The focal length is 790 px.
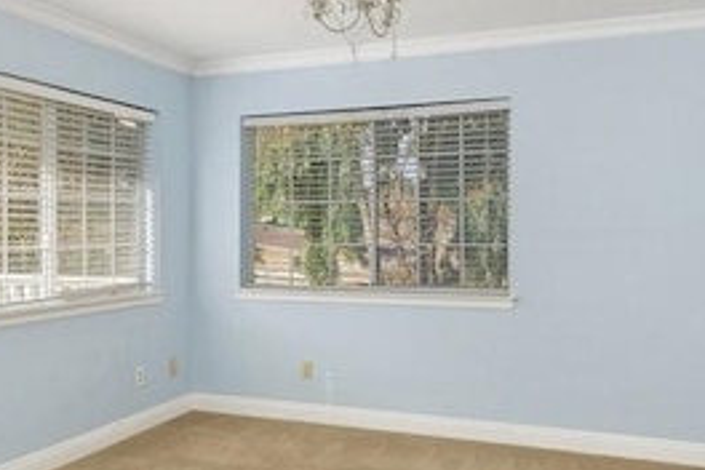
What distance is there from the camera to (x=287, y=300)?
5.12 m

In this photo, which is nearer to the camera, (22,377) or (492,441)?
(22,377)

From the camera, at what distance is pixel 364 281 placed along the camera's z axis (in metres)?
5.07

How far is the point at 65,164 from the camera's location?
4197 mm

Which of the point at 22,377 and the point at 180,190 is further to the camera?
the point at 180,190

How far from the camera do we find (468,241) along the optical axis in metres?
4.84

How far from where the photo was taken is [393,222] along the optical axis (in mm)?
5016

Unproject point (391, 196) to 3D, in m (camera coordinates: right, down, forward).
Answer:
(0.23, -0.25, 5.02)

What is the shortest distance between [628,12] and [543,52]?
20.1 inches

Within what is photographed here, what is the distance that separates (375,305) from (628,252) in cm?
148

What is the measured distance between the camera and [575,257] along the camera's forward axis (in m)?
4.56

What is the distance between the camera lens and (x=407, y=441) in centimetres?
469

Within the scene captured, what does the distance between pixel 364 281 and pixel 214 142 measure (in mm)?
1379

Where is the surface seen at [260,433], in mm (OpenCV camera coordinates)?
(-572, 1196, 4785)

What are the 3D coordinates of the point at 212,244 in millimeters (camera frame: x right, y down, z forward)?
(-961, 59, 5277)

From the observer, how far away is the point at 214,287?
5267 millimetres

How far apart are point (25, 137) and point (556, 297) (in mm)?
3024

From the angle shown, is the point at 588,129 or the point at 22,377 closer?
the point at 22,377

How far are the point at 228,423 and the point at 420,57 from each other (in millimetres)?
2582

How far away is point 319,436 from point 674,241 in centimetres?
227

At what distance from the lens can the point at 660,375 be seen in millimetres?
4434
